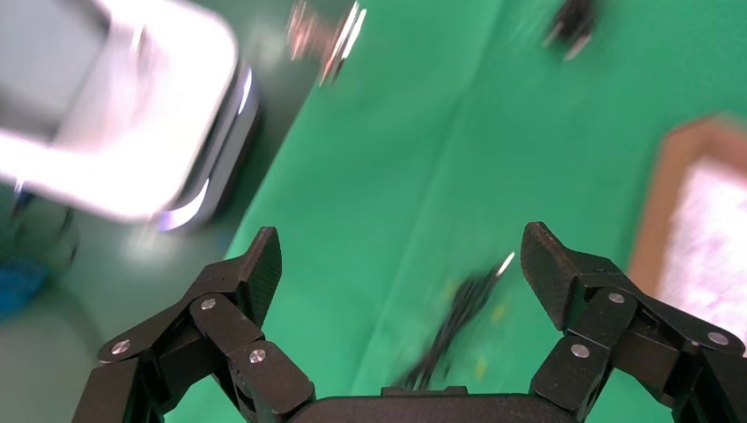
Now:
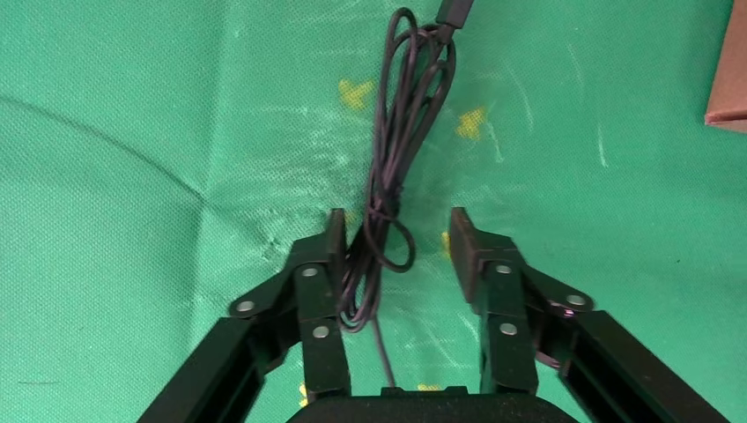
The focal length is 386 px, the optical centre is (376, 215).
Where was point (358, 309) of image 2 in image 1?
hidden
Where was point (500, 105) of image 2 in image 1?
[513, 311]
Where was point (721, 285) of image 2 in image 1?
out of view
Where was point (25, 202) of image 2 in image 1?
[309, 317]
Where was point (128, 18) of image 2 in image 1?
[370, 252]
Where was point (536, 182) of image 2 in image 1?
[527, 350]
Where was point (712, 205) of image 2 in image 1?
[618, 380]
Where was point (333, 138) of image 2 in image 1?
[438, 313]
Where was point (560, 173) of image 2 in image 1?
[539, 348]
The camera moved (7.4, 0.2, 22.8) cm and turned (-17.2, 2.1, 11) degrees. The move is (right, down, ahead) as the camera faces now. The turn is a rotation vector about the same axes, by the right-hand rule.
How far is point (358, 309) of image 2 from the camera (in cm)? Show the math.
In image 1: hidden, so can't triangulate
Estimated depth ≈ 17.7 cm
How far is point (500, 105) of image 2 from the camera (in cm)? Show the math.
In image 1: (513, 311)
Lens distortion: small
Without the rotation = (513, 311) rotated by (17.2, -2.1, -11) degrees = (499, 168)
Parallax in y = 168 - 105 = 63 px
Pixels from centre = 168 - 215 = -47 px
Depth = (focal length × move down - pixels from centre × move ahead) / parallax = (386 × 0.2 - (-47) × 22.8) / 63 = (77.2 - (-1071.6)) / 63 = 1148.8 / 63 = 18.2 cm
